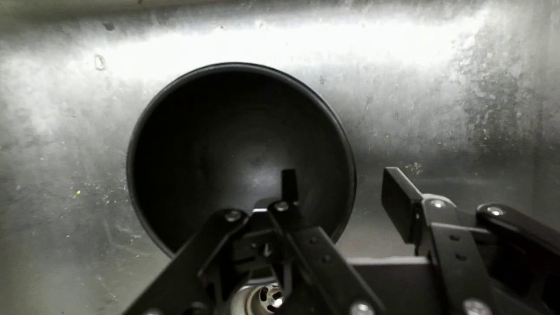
Along the viewing direction, how far away is the sink floor at pixel (437, 109)? Tell me briefly. Answer: The sink floor at pixel (437, 109) has a depth from the camera of 8 inches.
depth of pixel (483, 253)
Tell me briefly. Answer: Seen from the camera, pixel (483, 253) lies at a depth of 5 inches.
please estimate depth for pixel (63, 118)
Tell me briefly. Answer: The depth of pixel (63, 118) is 9 inches.
